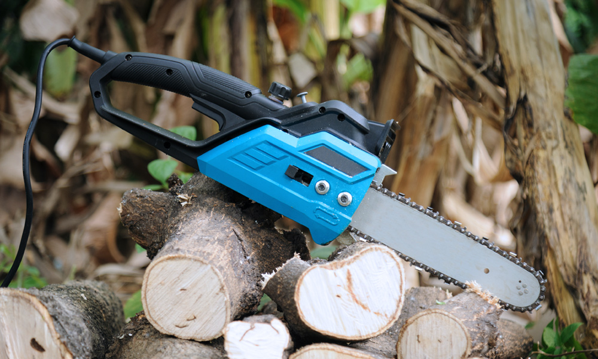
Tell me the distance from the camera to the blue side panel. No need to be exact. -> 0.70 meters
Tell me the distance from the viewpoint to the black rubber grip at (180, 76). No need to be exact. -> 0.74 meters
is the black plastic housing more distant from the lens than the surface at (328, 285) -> yes
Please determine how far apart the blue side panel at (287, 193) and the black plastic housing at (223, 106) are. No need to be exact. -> 0.16 meters
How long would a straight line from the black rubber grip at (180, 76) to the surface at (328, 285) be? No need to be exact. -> 0.37 meters
